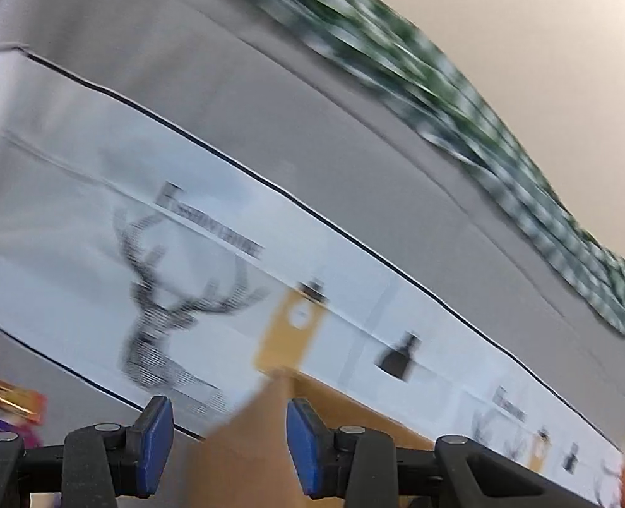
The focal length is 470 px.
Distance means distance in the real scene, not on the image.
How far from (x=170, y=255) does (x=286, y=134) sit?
19.3cm

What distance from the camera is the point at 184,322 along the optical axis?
0.505 metres

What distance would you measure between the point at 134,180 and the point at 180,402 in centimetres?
24.1

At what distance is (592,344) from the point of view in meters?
0.888

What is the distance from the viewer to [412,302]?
2.104 feet

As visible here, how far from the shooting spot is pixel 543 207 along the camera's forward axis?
704 mm

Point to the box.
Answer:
(247, 460)

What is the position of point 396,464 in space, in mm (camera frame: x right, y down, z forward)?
(18, 41, 86)

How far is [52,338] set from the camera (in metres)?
0.373

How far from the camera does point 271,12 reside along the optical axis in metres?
0.472

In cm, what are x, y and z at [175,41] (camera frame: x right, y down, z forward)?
(-13.7, -23.1, 45.2)

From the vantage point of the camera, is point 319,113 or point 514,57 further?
point 514,57

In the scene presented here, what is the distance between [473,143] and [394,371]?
1.106ft

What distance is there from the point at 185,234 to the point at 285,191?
0.127 m

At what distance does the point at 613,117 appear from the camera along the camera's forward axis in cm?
85.5

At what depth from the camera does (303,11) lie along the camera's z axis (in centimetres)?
47.6

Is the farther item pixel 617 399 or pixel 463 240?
pixel 617 399

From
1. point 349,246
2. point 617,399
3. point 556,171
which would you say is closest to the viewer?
point 349,246
